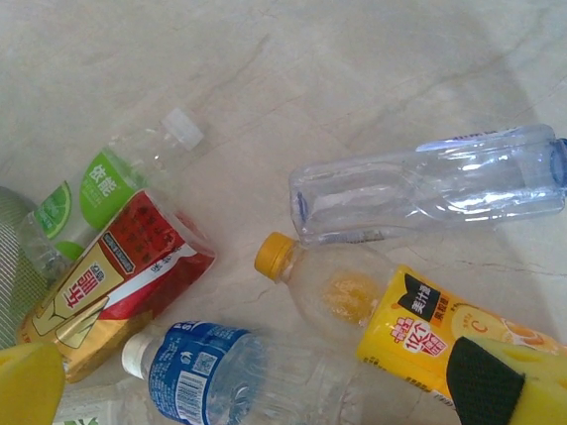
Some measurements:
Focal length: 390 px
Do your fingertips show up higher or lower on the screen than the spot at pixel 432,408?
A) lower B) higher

B)

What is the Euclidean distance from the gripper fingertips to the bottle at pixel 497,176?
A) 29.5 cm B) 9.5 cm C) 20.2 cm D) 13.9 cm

C)

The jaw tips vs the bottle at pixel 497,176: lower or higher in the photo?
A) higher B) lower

B)

